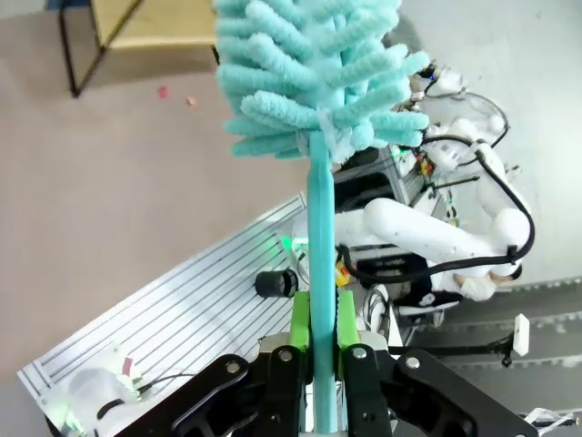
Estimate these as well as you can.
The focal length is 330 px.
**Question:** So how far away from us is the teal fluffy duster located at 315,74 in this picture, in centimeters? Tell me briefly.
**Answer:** 11.2 cm or so.

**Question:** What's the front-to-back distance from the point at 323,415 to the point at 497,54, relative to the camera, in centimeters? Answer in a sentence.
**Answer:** The point at 497,54 sits 243.2 cm further back.

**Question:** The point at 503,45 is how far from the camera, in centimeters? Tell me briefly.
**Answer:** Estimated at 247.8 cm.

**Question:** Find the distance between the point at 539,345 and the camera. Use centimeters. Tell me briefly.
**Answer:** 246.0 cm.

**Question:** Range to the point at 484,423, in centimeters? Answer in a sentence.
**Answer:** It's roughly 6.5 cm from the lens.

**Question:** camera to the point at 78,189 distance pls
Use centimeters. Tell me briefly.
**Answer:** Depth: 48.3 cm.

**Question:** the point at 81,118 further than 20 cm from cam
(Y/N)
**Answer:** Y.

